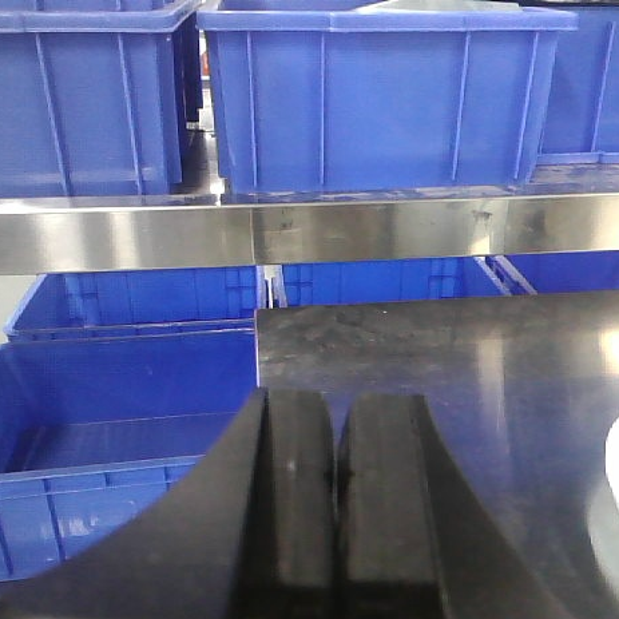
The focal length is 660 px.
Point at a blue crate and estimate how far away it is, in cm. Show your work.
Pixel: (336, 99)
Edges: (213, 96), (547, 96)
Size in the image = 547 - 213 = 334 px
Physical size ~ 31.9 cm
Distance = focal length * physical size / size in the image = 660 * 31.9 / 334 = 63.0 cm
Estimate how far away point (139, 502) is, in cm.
82.1
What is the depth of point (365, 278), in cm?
138.1
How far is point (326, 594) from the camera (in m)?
0.077
